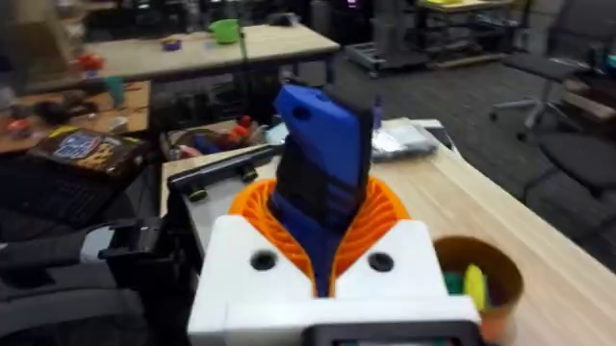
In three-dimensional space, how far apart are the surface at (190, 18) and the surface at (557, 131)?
roughly 400cm

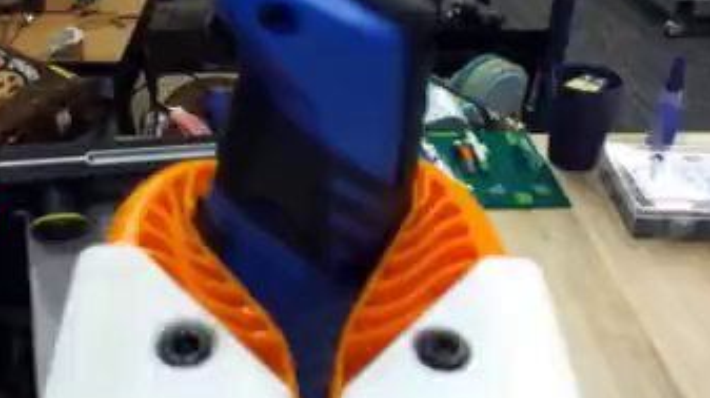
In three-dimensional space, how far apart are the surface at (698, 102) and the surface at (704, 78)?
roughly 27cm

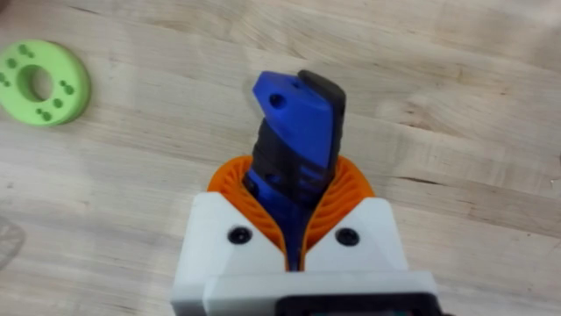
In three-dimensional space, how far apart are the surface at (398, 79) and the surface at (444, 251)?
roughly 22cm

